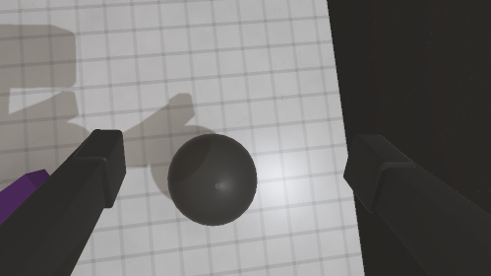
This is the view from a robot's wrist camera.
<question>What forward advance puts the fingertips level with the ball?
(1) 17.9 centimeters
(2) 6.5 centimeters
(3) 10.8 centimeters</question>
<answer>(2)</answer>
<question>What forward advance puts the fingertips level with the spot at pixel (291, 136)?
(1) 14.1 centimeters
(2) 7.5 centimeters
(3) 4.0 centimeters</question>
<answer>(1)</answer>
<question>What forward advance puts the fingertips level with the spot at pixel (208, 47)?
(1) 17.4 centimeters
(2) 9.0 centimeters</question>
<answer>(1)</answer>
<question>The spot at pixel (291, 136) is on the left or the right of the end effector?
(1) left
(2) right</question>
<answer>(2)</answer>
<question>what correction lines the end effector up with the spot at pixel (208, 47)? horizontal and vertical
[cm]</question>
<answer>left by 0.7 centimeters; up by 0.3 centimeters</answer>
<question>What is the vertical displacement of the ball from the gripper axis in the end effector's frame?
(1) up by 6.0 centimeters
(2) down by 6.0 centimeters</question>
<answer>(2)</answer>
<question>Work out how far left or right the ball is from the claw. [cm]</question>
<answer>left by 0.6 centimeters</answer>
